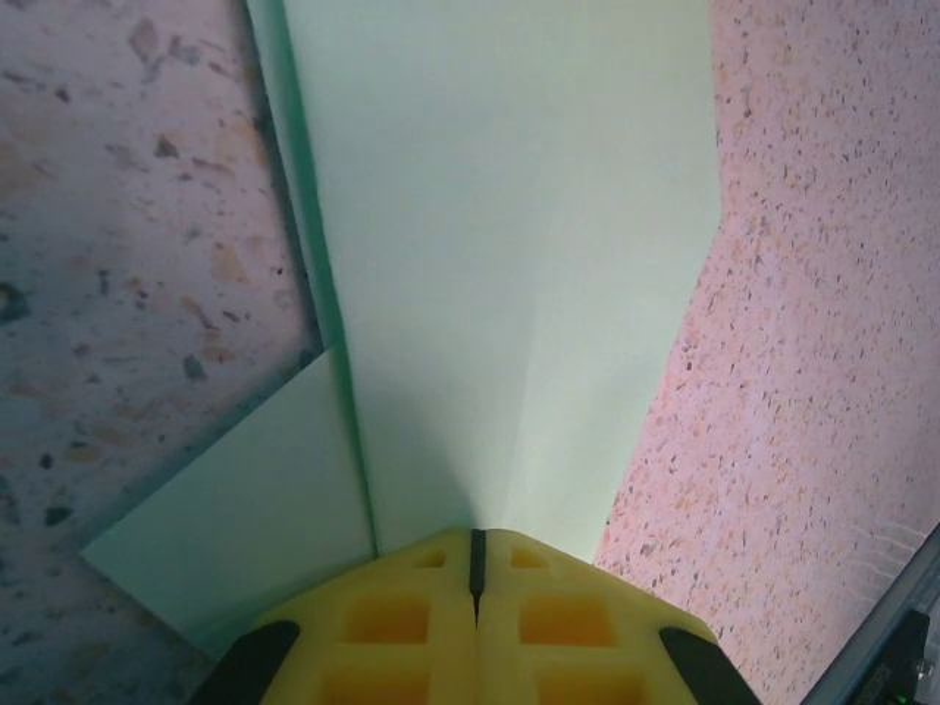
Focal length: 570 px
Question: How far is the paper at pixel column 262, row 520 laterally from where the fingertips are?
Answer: left by 0.027 m

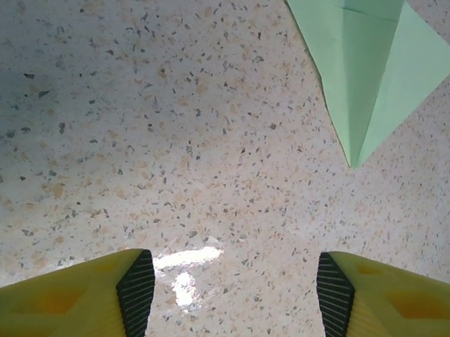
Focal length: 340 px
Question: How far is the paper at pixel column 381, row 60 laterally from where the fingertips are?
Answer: right by 0.098 m

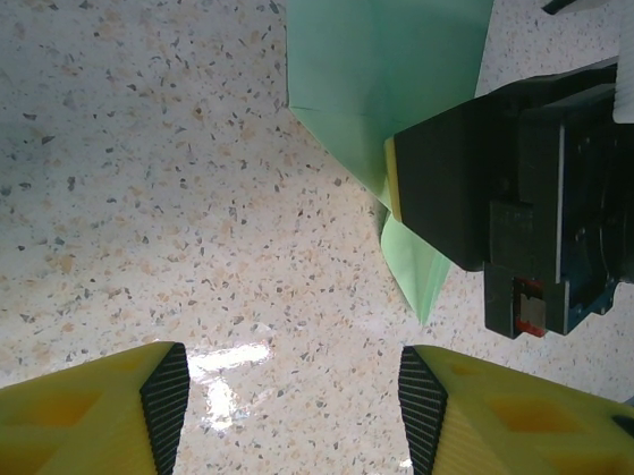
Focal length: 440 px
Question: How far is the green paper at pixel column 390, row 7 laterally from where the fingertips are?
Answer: right by 0.042 m

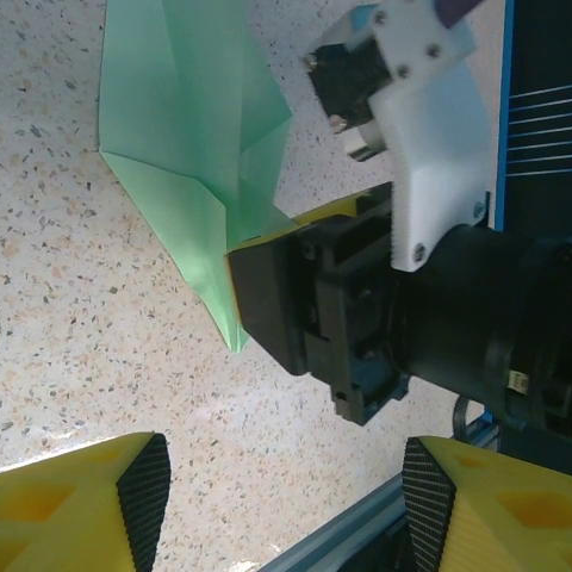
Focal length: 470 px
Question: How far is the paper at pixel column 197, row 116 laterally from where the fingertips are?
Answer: left by 0.048 m

